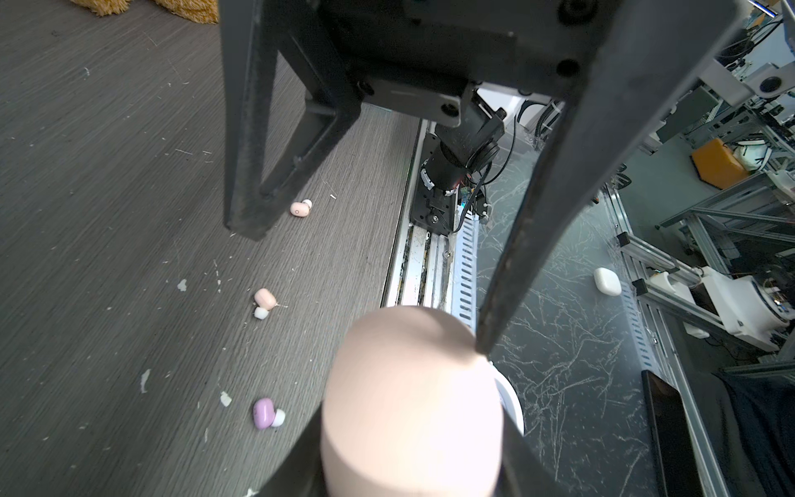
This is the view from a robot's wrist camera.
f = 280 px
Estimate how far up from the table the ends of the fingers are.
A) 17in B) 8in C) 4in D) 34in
B
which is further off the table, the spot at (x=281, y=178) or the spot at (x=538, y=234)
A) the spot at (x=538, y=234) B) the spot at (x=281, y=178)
A
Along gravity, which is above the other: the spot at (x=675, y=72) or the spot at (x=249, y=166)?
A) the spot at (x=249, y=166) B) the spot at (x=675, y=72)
B
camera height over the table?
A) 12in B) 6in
A
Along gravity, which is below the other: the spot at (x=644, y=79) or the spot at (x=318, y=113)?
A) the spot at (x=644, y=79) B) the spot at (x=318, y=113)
B
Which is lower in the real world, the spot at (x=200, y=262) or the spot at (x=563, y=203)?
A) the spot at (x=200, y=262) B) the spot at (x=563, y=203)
A
